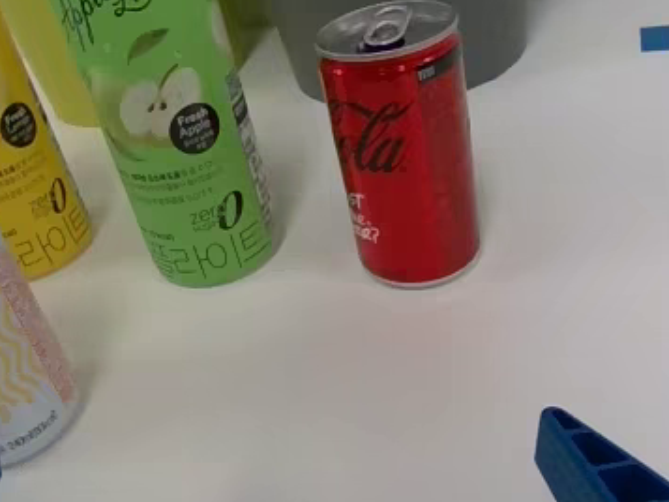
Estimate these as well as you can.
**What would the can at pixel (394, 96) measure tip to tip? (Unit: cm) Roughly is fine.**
11

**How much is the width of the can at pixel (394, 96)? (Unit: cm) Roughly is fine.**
5

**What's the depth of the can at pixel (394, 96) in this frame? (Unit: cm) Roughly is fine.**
25

